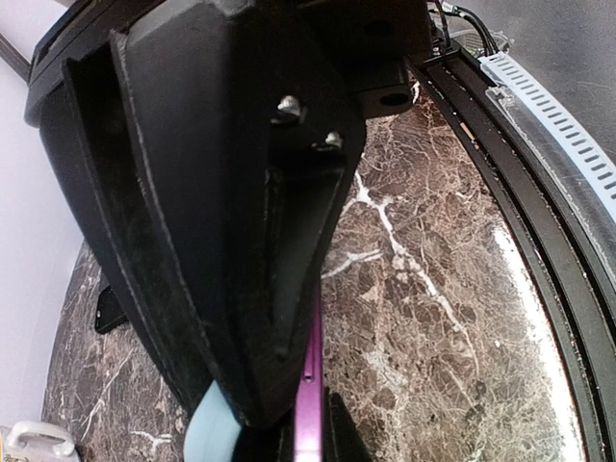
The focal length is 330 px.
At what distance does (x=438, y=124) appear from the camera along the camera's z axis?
0.32 metres

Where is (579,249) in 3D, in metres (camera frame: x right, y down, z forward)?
(0.212, 0.013, 0.188)

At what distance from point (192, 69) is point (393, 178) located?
0.29 m

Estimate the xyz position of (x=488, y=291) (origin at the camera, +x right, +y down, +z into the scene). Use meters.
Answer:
(0.138, 0.043, 0.213)

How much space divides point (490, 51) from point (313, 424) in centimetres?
46.5

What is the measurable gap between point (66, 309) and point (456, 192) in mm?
647

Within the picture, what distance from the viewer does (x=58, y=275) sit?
0.56m

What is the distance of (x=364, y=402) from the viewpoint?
21.4cm

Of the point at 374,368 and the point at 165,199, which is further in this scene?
the point at 374,368

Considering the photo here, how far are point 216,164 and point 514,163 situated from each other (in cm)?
30.0

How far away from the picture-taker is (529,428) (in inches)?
5.87

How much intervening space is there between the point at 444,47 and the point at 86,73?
17.90 inches

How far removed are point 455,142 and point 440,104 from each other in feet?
0.22

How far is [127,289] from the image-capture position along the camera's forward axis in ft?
0.19

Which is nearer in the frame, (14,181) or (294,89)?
(294,89)

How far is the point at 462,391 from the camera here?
0.611 ft

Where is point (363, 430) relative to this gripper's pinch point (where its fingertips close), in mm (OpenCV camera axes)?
(42, 87, 110)

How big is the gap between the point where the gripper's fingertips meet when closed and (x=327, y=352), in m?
0.16

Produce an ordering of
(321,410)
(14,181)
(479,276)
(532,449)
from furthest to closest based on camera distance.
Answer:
(14,181)
(479,276)
(532,449)
(321,410)

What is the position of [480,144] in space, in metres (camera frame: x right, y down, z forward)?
(0.177, -0.085, 0.284)

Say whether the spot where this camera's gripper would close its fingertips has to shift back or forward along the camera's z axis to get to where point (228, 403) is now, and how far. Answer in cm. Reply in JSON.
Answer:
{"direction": "back", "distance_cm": 3.3}

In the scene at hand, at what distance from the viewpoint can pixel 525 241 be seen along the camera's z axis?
217 mm

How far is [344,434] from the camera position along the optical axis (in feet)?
0.22

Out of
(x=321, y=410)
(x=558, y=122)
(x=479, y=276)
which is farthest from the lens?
(x=558, y=122)

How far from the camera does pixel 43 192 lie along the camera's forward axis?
0.58 meters

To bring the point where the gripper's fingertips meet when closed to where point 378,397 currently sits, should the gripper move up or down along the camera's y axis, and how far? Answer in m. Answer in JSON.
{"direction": "down", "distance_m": 0.064}
